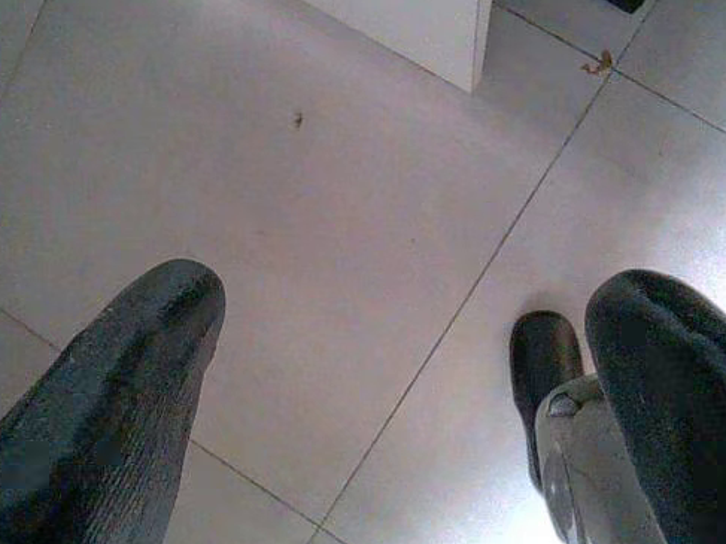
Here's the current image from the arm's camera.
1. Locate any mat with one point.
Can't see any mat
